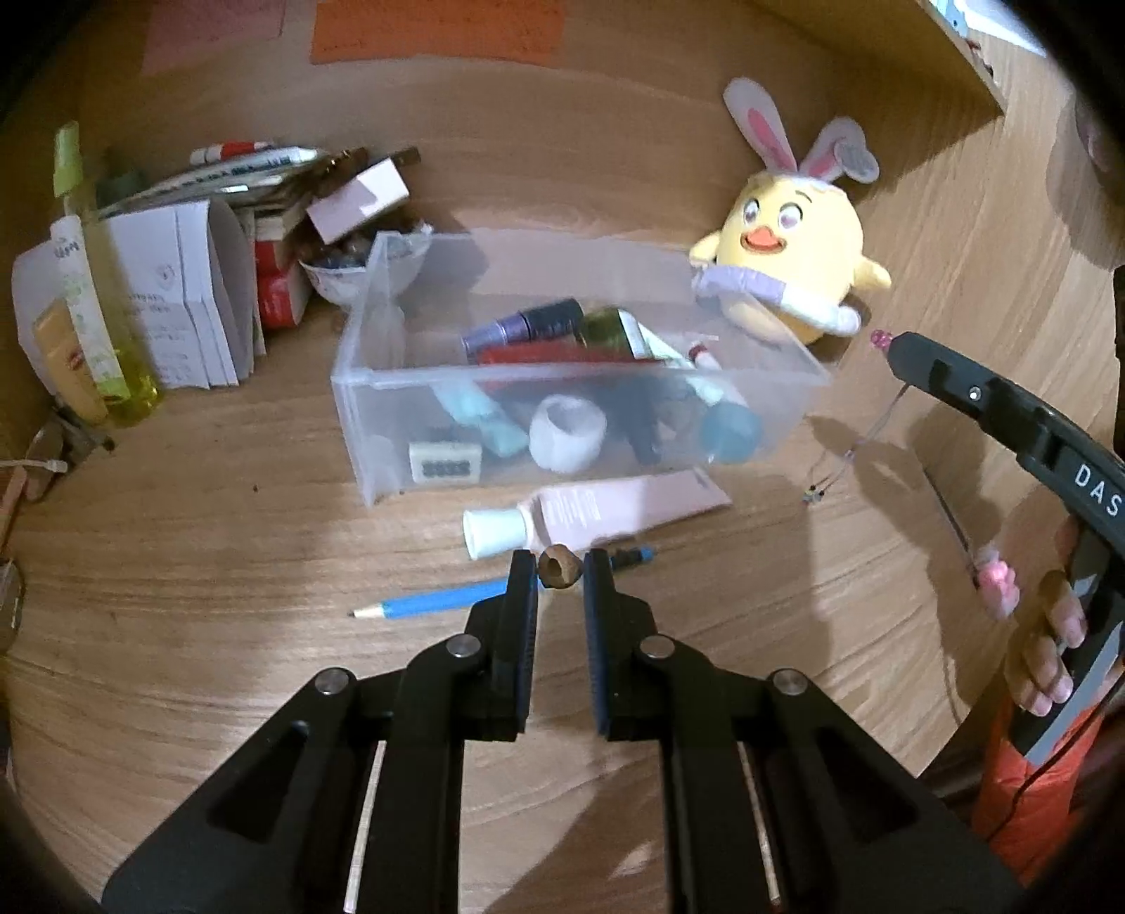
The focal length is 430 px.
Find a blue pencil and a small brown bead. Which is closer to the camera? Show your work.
Blue pencil: at (455, 597), depth ~ 16.9 cm
Small brown bead: at (560, 569), depth ~ 12.3 cm
Depths: 12.3 < 16.9
Answer: small brown bead
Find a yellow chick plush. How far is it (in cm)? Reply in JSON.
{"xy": [791, 239], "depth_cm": 30.6}
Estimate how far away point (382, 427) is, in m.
0.165
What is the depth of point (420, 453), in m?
0.185
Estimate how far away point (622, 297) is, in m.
0.326
